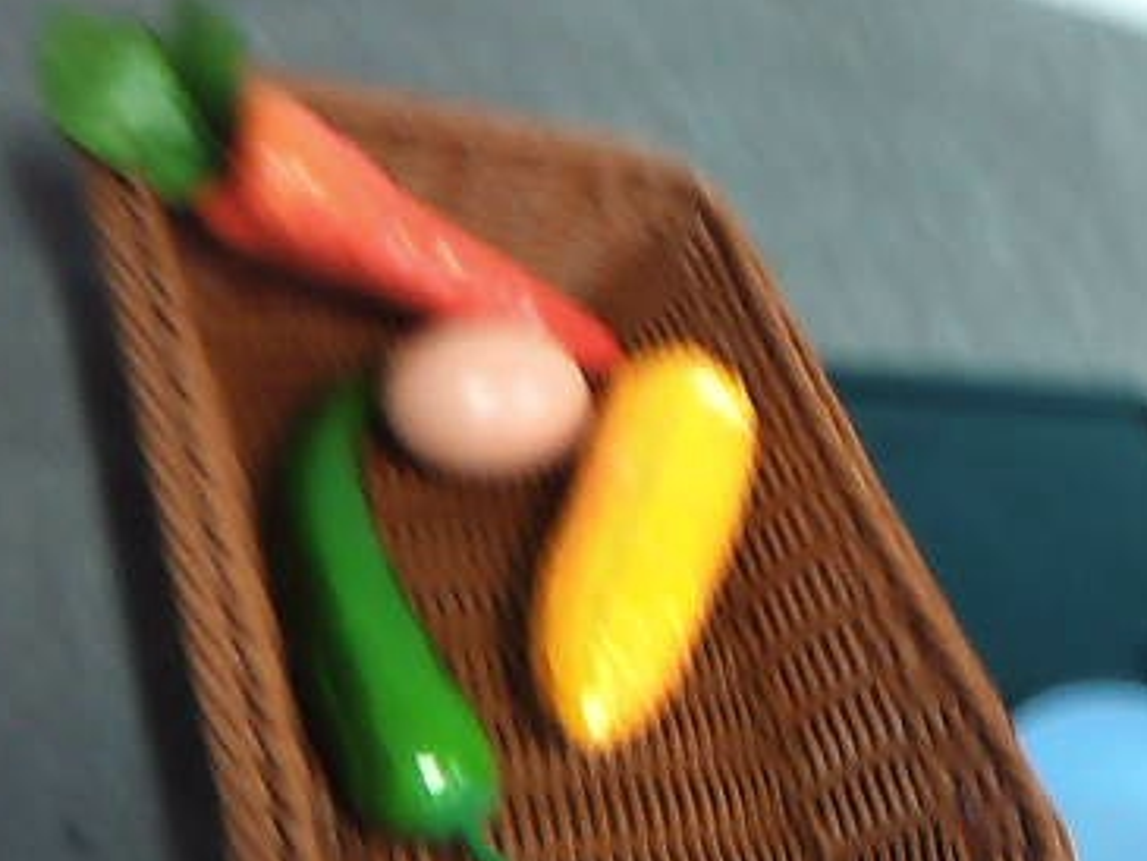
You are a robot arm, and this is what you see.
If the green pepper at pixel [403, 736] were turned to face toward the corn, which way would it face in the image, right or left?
right

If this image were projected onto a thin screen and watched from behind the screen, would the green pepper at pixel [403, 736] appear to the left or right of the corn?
right

